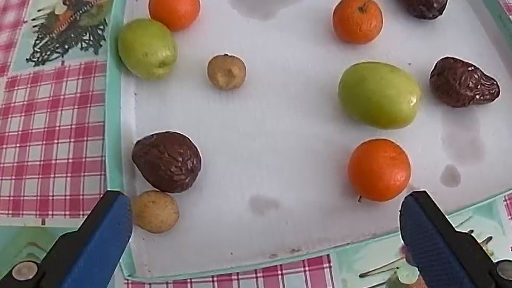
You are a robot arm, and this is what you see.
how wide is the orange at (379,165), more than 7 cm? Nope.
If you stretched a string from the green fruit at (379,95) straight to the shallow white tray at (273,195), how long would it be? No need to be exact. Around 8 cm.
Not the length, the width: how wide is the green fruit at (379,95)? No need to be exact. Around 5 cm.
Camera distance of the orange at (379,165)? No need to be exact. Around 19 cm.
